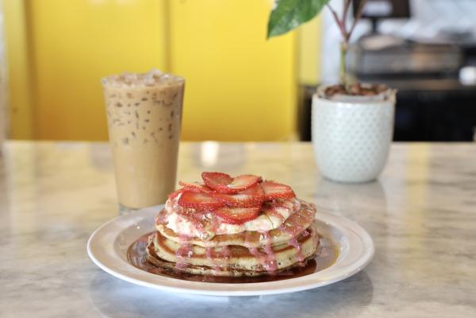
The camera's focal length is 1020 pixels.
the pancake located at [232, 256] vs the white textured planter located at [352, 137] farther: The white textured planter.
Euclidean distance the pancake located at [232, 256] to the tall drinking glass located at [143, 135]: 0.254 m.
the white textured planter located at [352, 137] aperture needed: 0.112 m.
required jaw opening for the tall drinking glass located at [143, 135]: 0.079 m.
